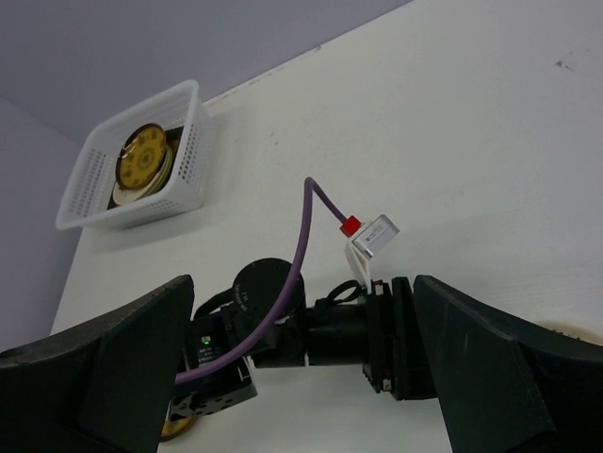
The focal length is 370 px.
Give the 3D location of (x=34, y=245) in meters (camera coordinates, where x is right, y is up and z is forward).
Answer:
(-0.613, -0.038, 0.826)

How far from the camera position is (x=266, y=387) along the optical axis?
0.476 m

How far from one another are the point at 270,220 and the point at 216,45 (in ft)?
1.279

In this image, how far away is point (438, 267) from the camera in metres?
0.429

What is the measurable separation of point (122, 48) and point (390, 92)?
1.770ft

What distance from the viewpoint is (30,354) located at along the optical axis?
0.248 feet

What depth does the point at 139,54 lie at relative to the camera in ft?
2.426

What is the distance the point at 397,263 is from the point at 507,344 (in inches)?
15.02

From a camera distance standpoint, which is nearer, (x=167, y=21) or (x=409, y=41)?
(x=409, y=41)

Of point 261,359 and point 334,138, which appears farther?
point 334,138

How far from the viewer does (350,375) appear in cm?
43.0

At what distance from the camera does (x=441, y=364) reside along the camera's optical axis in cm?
12.1

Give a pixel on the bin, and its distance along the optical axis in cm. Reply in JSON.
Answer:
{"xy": [85, 198], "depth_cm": 79.4}

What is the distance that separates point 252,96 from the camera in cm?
75.6

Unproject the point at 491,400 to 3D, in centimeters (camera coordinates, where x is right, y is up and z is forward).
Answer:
(4.5, -4.1, 8.9)

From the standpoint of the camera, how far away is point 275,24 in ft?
2.236

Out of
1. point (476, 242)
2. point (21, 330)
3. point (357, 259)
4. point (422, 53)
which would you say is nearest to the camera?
point (357, 259)

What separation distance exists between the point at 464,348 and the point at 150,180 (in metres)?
0.720
